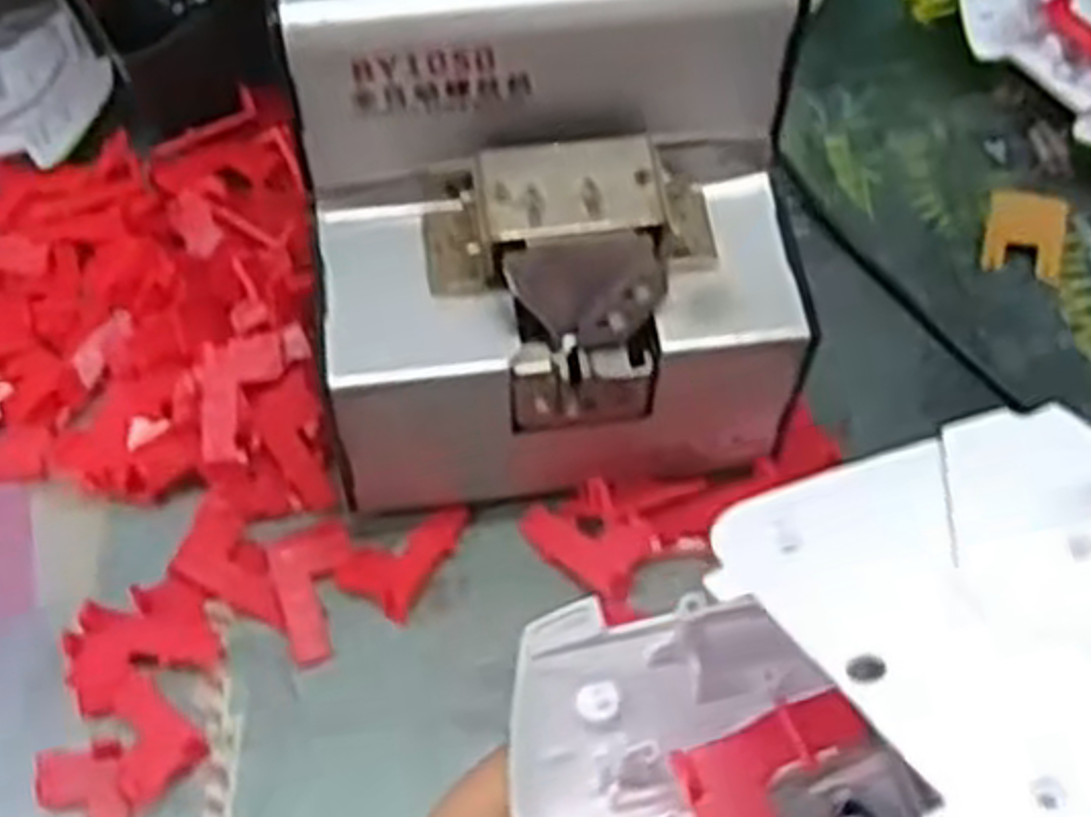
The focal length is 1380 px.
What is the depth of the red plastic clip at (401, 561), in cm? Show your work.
Opposite edges: (459, 512), (386, 618)
Real size ≈ 3.7 cm
Size in the image = √((459 − 386)² + (618 − 512)²) = 129 px
Distance = focal length × real size / size in the image = 1380 × 3.7 / 129 = 39.6 cm
